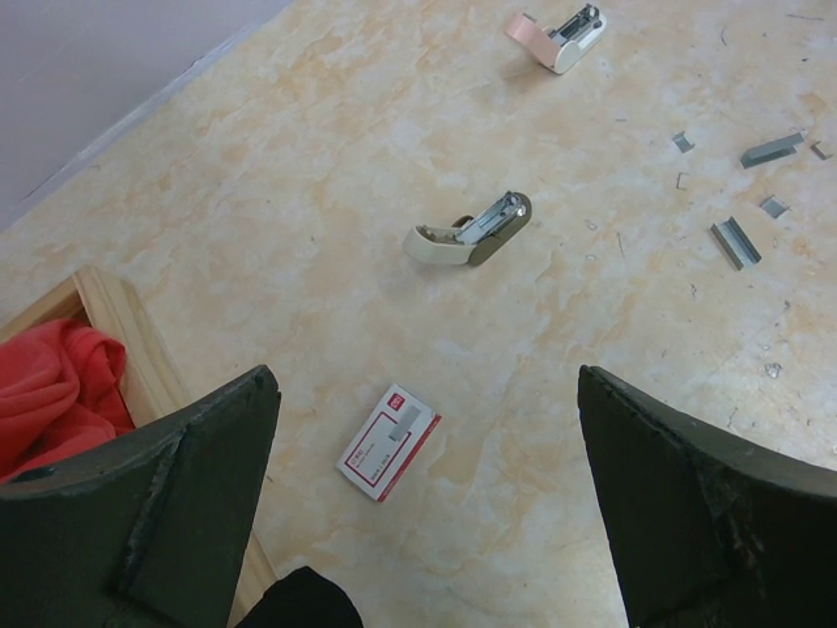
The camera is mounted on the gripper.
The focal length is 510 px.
Prompt: Is the small red-and-white box @ (375, 458) nearer to the camera than the small cream stapler @ (556, 49), or the other way round?
Response: the small red-and-white box

Prompt: Let me know the length of the small red-and-white box @ (375, 458).
Response: 67 mm

Prompt: I'm wondering whether the small red-and-white box @ (375, 458) is less wide than 20 mm. Reply YES or NO.
Response: NO

Prompt: Tell me the distance between the small cream stapler @ (556, 49) and the small red-and-white box @ (375, 458).
Response: 327 mm

